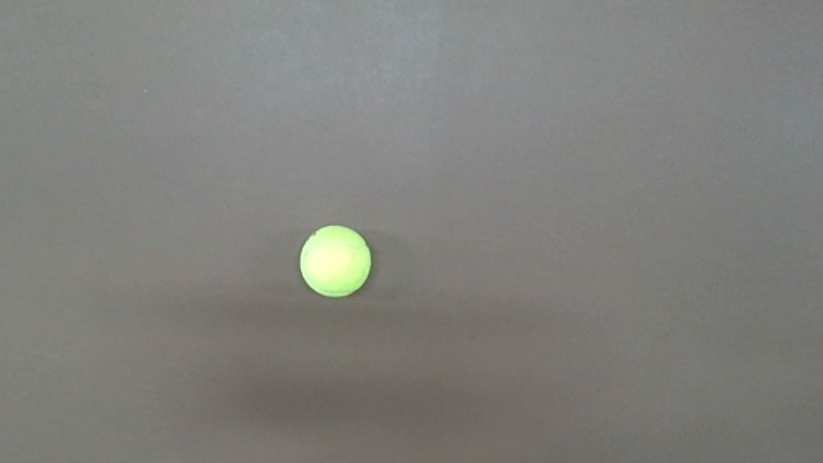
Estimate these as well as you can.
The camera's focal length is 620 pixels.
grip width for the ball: 7 cm
